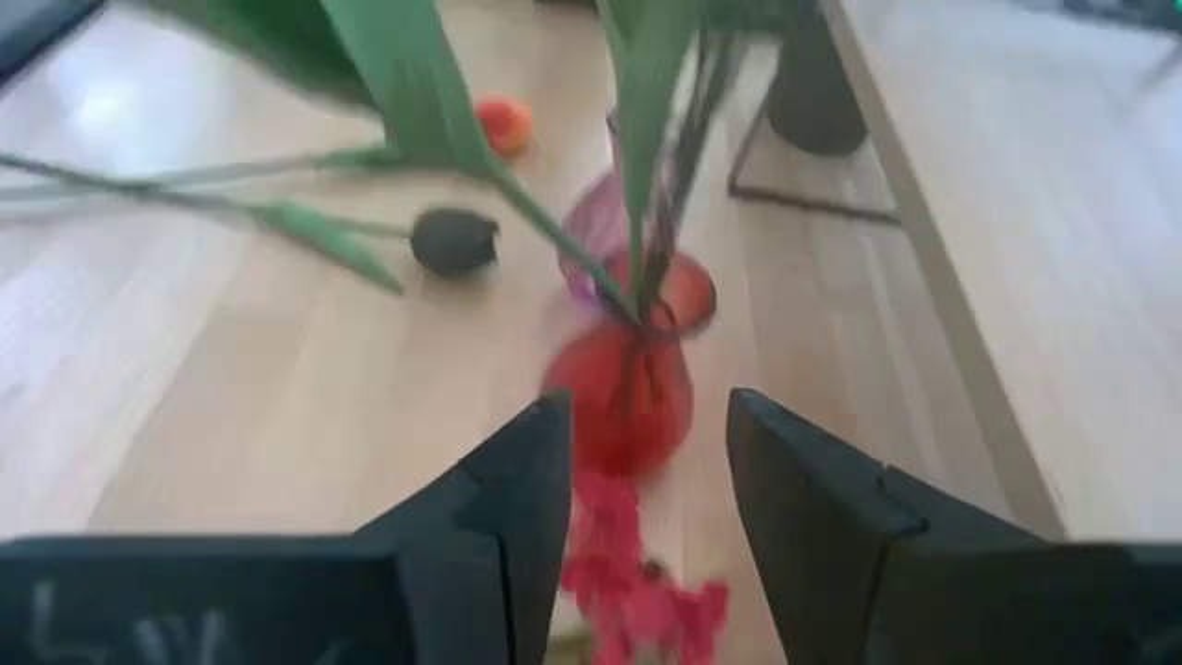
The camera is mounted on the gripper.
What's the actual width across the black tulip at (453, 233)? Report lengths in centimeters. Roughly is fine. roughly 4 centimeters
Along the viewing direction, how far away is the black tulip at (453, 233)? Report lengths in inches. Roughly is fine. roughly 12 inches
